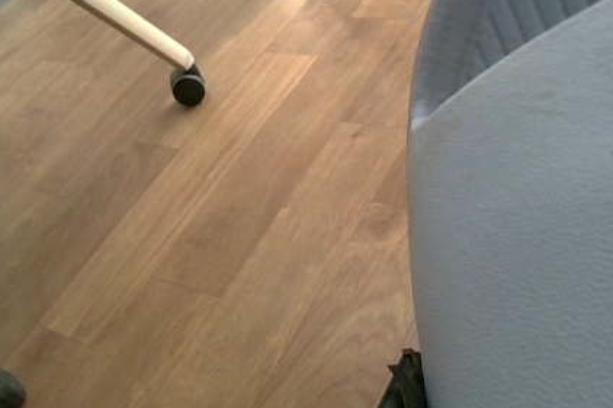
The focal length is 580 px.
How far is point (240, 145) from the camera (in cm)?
86.2
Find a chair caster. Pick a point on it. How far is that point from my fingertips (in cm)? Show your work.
Where the fingertips would meet: at (431, 368), depth ≈ 10.2 cm
Chair caster: at (186, 82), depth ≈ 93.4 cm
Forward = object depth - fingertip depth = 93.4 - 10.2 = 83.2 cm
Right of the fingertips ≈ -32.3 cm
Down from the fingertips ≈ -28.6 cm
Straight-line distance = sqrt(forward^2 + right^2 + down^2) = sqrt(83.2^2 + (-32.3)^2 + (-28.6)^2) = 93.7 cm
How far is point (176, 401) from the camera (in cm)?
62.2
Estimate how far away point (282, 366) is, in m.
0.614
